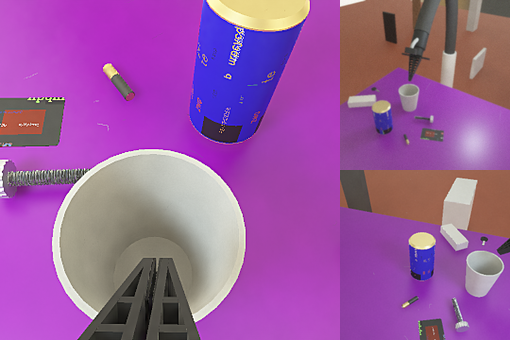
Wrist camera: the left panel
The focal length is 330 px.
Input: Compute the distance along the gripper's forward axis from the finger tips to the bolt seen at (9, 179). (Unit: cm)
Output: 12.9 centimetres.
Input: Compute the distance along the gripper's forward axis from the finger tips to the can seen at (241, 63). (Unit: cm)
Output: 12.2 centimetres.
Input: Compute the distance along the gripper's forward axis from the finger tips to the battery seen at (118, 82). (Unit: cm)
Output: 21.6 centimetres.
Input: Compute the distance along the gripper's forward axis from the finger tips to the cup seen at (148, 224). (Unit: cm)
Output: 10.9 centimetres.
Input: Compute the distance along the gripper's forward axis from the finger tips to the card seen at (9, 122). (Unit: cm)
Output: 18.6 centimetres.
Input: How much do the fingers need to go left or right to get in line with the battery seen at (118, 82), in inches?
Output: Something like 2.2 inches to the left.
